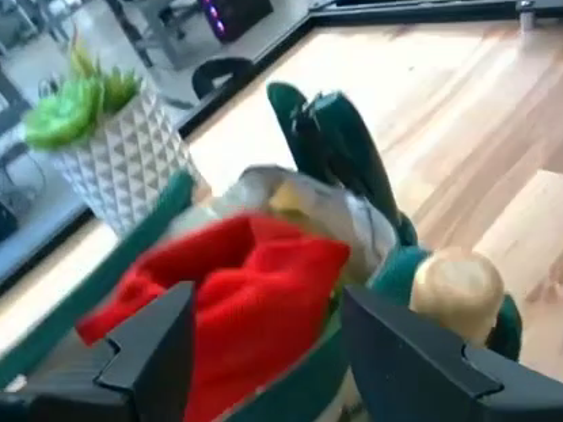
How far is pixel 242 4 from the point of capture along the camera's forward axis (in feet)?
11.034

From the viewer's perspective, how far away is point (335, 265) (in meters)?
0.165

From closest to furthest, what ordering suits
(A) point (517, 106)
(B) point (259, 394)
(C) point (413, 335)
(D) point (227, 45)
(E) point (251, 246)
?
(C) point (413, 335) < (B) point (259, 394) < (E) point (251, 246) < (A) point (517, 106) < (D) point (227, 45)

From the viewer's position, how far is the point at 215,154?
0.542m

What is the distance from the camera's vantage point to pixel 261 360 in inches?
6.08

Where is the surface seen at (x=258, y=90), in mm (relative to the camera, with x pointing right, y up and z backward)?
(-35, 169, -625)

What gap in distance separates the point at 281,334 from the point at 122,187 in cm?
33.5

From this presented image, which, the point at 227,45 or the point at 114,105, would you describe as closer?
the point at 114,105

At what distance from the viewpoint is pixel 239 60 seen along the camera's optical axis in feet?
2.126

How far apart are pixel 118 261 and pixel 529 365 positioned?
8.68 inches

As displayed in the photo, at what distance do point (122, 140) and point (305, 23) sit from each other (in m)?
0.403

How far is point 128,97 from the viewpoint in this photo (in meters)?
0.435

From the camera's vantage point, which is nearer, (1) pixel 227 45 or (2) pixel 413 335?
(2) pixel 413 335

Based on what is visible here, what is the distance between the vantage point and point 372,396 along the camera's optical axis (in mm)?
87

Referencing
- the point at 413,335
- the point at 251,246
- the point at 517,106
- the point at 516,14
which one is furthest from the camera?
the point at 516,14

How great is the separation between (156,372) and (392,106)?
0.447 metres

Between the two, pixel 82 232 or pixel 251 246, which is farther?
pixel 82 232

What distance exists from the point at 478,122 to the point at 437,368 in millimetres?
381

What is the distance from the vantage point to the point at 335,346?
0.134 meters

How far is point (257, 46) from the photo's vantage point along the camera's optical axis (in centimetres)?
311.7

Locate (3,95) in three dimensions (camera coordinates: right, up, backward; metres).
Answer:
(-1.810, 0.756, -2.669)

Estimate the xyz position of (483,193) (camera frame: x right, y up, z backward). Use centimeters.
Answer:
(14.7, 1.3, -34.5)

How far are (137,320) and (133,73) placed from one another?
424 mm
